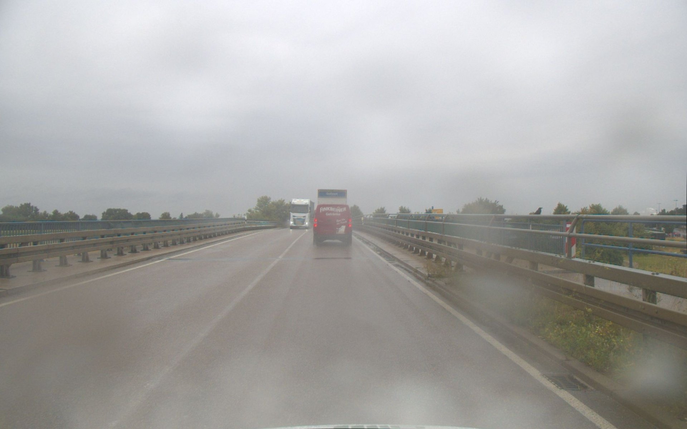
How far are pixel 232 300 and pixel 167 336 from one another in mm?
2935

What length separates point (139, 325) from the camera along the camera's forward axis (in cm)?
763

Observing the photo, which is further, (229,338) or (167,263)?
(167,263)

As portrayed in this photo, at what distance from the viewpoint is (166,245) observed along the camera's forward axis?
2379 cm

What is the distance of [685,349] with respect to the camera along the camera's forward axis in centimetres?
532

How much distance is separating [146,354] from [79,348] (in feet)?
2.78

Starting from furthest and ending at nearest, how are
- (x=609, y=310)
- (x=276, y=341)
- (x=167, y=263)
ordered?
(x=167, y=263)
(x=276, y=341)
(x=609, y=310)

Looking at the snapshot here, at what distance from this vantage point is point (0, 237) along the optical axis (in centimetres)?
1311

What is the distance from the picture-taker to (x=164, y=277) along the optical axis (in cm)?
1332

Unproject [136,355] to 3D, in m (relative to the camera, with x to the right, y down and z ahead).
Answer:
(-2.25, 1.45, 6.09)

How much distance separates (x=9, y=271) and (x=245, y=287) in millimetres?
4845

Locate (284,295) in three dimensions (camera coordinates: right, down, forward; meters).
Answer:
(-1.17, 1.47, 10.56)

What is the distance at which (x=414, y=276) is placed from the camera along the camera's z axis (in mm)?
13798

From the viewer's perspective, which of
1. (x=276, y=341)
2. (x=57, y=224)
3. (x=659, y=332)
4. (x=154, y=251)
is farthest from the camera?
(x=154, y=251)

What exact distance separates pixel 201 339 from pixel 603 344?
4452mm

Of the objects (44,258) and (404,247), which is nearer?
(44,258)

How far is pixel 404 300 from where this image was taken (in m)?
10.2

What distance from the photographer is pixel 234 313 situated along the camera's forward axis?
341 inches

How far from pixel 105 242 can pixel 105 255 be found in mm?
674

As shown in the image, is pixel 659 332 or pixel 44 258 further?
pixel 44 258

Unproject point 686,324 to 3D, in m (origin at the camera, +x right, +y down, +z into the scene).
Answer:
(2.96, 0.94, 5.06)

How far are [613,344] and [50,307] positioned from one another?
315 inches

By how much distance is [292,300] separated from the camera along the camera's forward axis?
1009 cm
